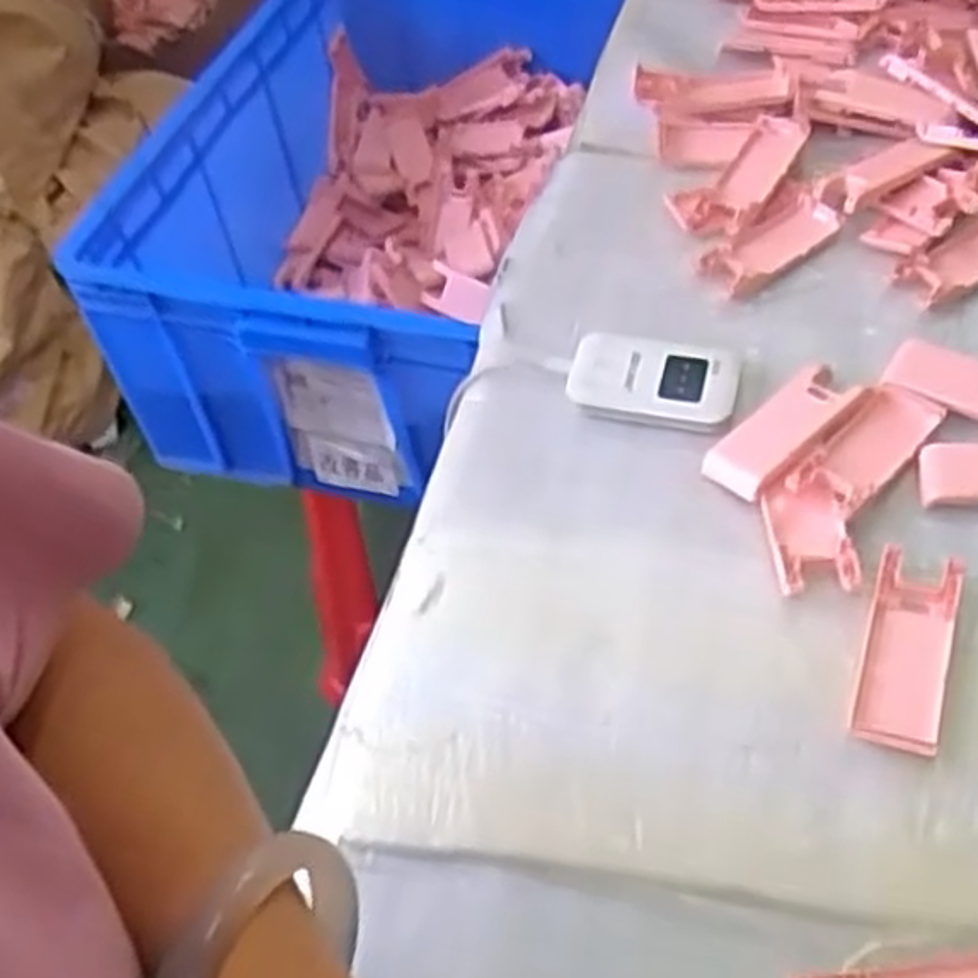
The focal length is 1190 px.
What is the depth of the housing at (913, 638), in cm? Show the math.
Edge pixels: (949, 559), (918, 755)
True size ≈ 9.2 cm
Size in the image = √((949 − 918)² + (755 − 559)²) = 198 px
Depth = focal length × true size ÷ size in the image = 1190 × 9.2 ÷ 198 = 55.3 cm
